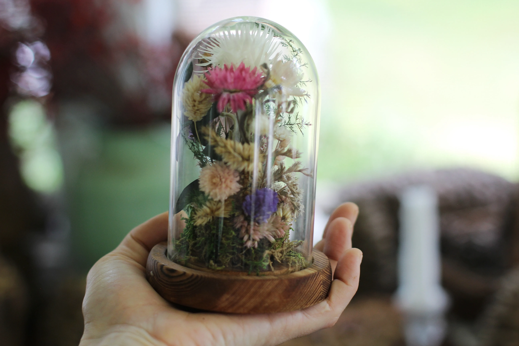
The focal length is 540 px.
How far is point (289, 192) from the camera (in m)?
0.30
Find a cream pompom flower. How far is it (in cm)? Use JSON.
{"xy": [241, 46], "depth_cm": 29.5}
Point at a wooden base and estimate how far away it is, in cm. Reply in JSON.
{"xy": [237, 287], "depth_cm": 26.8}
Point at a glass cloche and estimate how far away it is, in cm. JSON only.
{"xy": [244, 151], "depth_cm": 28.6}
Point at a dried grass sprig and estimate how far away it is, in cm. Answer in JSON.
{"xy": [234, 152], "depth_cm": 28.5}
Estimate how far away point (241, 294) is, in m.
0.27
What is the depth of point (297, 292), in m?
0.28
